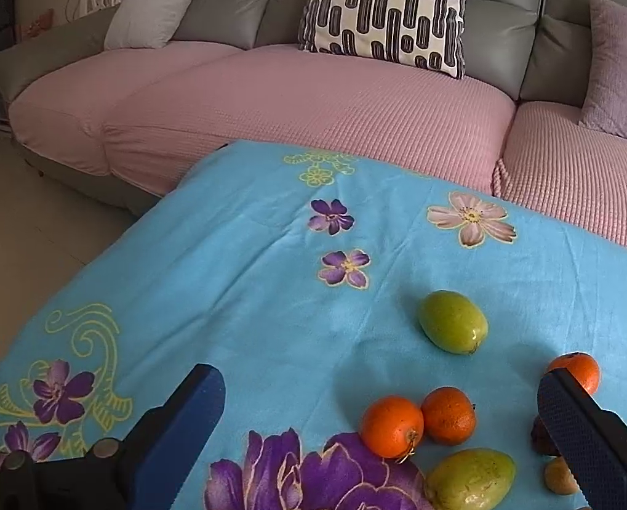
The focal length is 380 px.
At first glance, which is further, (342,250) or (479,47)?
(479,47)

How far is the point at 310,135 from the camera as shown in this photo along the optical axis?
0.489 m

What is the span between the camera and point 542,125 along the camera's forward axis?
580 millimetres

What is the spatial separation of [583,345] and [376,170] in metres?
0.266

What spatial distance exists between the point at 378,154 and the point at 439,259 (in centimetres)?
20.7

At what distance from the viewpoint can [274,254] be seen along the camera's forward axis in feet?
0.995

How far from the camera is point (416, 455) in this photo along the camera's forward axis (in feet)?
0.617

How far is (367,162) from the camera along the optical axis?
40.2cm

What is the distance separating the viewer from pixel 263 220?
0.333 metres

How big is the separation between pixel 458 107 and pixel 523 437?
0.537m

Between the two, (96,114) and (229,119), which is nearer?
(229,119)

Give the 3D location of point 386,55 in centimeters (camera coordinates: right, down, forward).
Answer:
(13.9, -42.3, 70.8)

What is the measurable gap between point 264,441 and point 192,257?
0.527 feet

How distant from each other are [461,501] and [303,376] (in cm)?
12.0

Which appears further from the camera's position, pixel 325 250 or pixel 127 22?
pixel 127 22

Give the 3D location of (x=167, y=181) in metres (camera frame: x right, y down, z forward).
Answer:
(-0.268, -0.131, 0.643)

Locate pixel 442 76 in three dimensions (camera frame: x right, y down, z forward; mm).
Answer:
(256, -373, 688)

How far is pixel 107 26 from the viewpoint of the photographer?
1.111 meters

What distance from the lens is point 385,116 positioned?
0.514 meters

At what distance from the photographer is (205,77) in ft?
2.228

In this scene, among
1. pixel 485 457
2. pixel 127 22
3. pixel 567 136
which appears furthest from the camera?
pixel 127 22

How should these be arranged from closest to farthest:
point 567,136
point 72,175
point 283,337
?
point 283,337
point 567,136
point 72,175

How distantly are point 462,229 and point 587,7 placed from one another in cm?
84.8
